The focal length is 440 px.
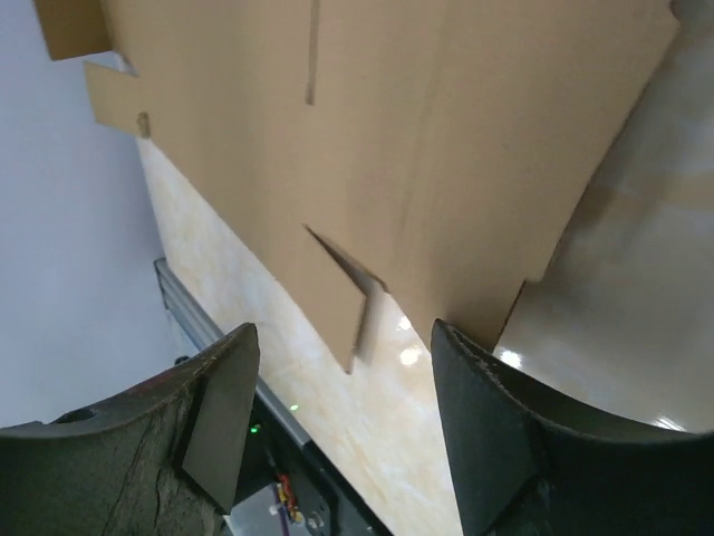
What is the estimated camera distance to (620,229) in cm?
10.6

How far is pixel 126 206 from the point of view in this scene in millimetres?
536

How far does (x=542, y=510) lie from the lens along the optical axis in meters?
0.066

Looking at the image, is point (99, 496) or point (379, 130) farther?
point (379, 130)

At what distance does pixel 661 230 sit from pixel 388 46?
0.100 meters

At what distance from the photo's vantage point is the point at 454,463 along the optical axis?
118mm

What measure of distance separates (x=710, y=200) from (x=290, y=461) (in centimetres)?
34.6

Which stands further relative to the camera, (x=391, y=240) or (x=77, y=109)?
(x=77, y=109)

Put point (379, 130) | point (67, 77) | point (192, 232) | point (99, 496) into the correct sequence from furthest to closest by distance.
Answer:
point (67, 77) > point (192, 232) > point (379, 130) > point (99, 496)

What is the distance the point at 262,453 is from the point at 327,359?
0.547 ft

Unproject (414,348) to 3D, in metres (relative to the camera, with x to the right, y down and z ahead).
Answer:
(0.025, 0.034, 0.191)

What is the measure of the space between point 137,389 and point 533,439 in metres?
0.076

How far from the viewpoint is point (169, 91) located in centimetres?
32.0

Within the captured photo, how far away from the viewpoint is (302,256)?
0.781 feet

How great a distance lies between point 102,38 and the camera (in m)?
0.377

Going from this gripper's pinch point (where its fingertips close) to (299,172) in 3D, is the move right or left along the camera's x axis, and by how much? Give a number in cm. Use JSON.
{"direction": "left", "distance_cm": 2.4}

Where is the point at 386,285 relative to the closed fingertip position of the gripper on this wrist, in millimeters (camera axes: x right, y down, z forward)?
(16, -14, 40)

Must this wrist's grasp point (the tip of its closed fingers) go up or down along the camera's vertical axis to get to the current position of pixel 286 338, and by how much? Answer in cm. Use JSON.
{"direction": "down", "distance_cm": 2.7}

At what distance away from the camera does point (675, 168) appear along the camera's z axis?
0.093 metres

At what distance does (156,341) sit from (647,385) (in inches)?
25.78

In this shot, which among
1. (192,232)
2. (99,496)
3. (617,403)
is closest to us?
(99,496)

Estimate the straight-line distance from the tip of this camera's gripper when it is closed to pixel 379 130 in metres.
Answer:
0.075

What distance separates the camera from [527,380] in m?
0.096

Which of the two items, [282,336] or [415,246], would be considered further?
[282,336]

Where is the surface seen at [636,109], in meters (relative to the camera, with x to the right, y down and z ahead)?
(0.062, -0.036, 0.095)

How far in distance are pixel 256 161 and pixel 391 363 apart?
0.444ft

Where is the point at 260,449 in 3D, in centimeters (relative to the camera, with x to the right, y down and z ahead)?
(-8.3, 15.3, 37.5)
